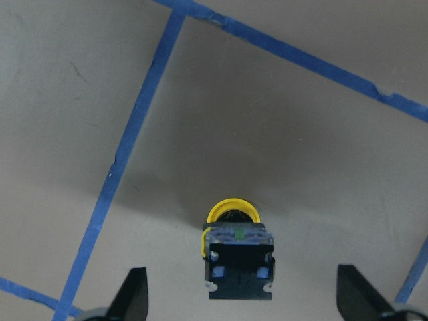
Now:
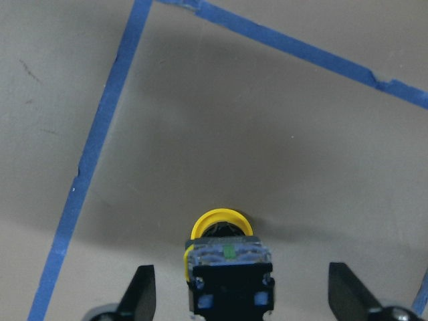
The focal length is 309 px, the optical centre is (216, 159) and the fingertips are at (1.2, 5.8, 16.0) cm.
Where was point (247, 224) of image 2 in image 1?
[256, 212]
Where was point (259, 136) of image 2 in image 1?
[270, 137]
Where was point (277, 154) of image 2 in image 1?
[286, 154]
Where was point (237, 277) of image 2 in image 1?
[244, 255]
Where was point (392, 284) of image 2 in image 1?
[382, 273]
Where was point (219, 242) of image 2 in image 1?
[231, 226]
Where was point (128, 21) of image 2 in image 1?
[164, 33]
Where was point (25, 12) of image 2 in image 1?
[76, 22]
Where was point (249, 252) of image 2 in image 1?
[255, 235]
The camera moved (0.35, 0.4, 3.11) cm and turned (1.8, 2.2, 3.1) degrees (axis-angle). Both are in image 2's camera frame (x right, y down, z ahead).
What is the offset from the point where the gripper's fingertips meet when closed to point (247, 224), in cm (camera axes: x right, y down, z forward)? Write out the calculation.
Same point in image 1: (256, 212)
Lens distortion: small
Corrected for the turn = (256, 212) rotated by (-1.8, -2.2, -3.1) degrees = (247, 220)
Disparity in y = 220 - 224 = -4 px, too small to triangulate
Estimated depth ≈ 19.7 cm
Right of the camera = (x - centre x) · depth / focal length = (247 - 216) · 19.7 / 309 = 2.0 cm
Down from the camera = (y - centre y) · depth / focal length = (224 - 159) · 19.7 / 309 = 4.1 cm
Offset = (right, down, depth) - fingertips = (2.0, 4.1, 19.7) - (1.2, 5.8, 16.0) = (0.8, -1.7, 3.7) cm
If I closed now, would that point be between the fingertips? no
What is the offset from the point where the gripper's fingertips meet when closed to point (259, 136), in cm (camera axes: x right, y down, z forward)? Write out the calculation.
Same point in image 1: (270, 137)
Lens distortion: small
Corrected for the turn = (270, 137) rotated by (-1.8, -2.2, -3.1) degrees = (257, 144)
Disparity in y = 144 - 136 = 8 px, too small to triangulate
Estimated depth ≈ 19.9 cm
Right of the camera = (x - centre x) · depth / focal length = (259 - 216) · 19.9 / 309 = 2.8 cm
Down from the camera = (y - centre y) · depth / focal length = (136 - 159) · 19.9 / 309 = -1.5 cm
Offset = (right, down, depth) - fingertips = (2.8, -1.5, 19.9) - (1.2, 5.8, 16.0) = (1.6, -7.3, 3.9) cm
If I closed now, would that point be between the fingertips? no
